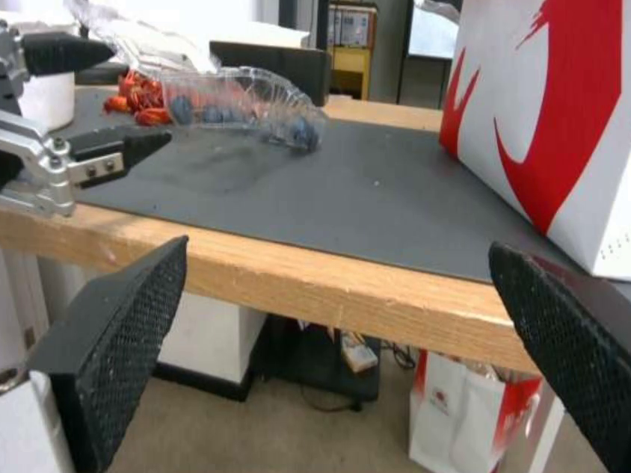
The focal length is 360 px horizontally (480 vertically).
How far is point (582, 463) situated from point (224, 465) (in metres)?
1.05

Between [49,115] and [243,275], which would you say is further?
[49,115]

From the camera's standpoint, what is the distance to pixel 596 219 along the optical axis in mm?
229

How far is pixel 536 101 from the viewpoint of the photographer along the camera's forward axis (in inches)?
10.81

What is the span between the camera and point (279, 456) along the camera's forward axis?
1.03m

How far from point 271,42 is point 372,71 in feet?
6.79

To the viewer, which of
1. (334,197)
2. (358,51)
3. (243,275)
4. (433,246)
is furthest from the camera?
(358,51)

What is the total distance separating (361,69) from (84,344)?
2.41 metres

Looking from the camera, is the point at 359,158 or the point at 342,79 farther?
the point at 342,79

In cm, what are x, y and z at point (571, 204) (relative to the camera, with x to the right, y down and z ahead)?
(17.3, -1.6, 24.7)

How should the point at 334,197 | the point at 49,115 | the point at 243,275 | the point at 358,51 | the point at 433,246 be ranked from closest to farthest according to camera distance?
the point at 243,275, the point at 433,246, the point at 334,197, the point at 49,115, the point at 358,51

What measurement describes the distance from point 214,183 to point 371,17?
88.12 inches

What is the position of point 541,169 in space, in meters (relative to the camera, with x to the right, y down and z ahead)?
(0.168, -0.037, 0.272)

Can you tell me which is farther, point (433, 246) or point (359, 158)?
point (359, 158)

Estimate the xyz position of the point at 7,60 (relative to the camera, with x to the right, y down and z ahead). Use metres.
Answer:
(-0.213, -0.092, 0.242)

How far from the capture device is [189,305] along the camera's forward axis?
1.11 m

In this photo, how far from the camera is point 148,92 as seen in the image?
1.704ft

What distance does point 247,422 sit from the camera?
3.649 feet

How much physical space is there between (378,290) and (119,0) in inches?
37.97

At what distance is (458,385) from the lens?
94.3 centimetres

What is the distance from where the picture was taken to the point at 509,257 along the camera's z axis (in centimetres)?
11.2

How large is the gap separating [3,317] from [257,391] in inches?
29.33

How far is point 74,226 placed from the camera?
24.1 centimetres
